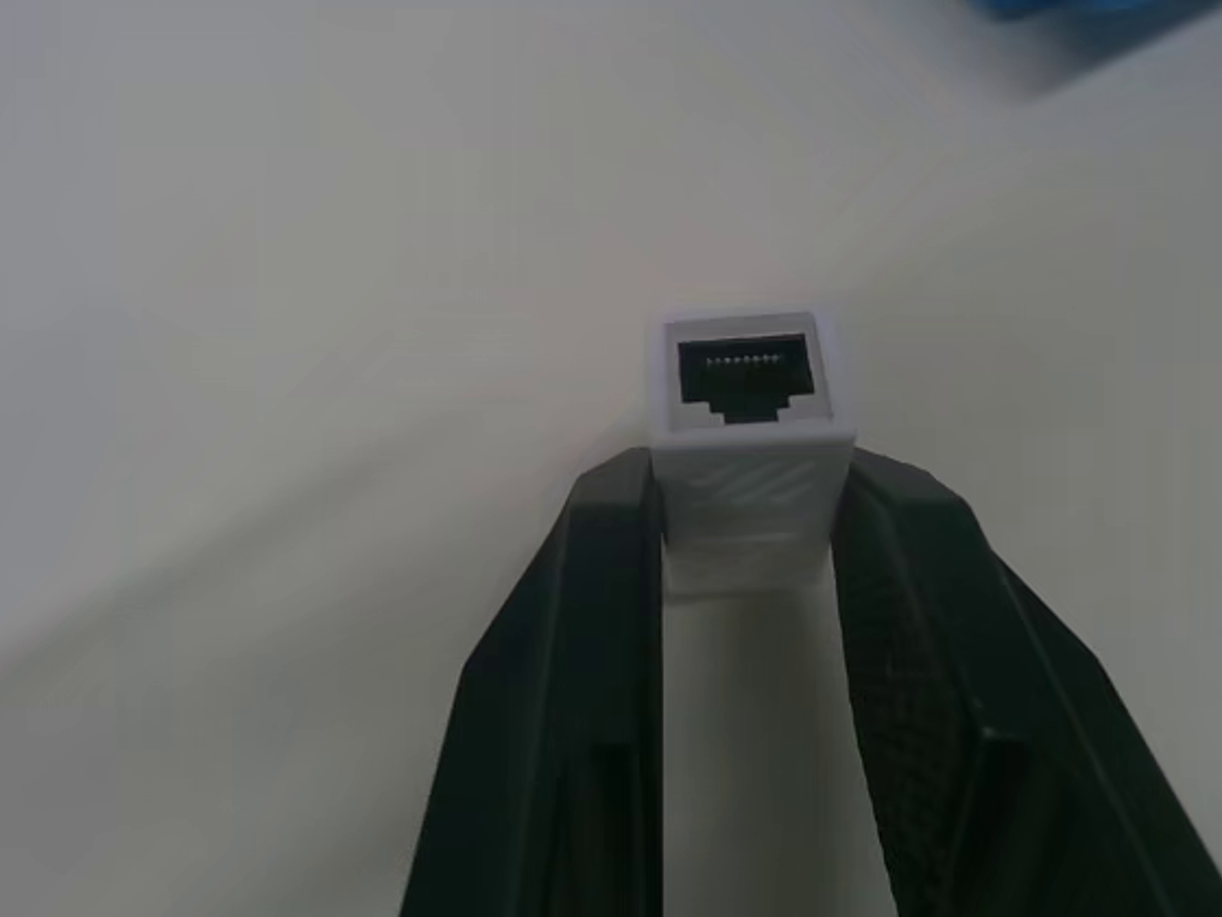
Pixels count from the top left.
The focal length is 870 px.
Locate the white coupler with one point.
<747, 435>
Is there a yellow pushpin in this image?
Nope.
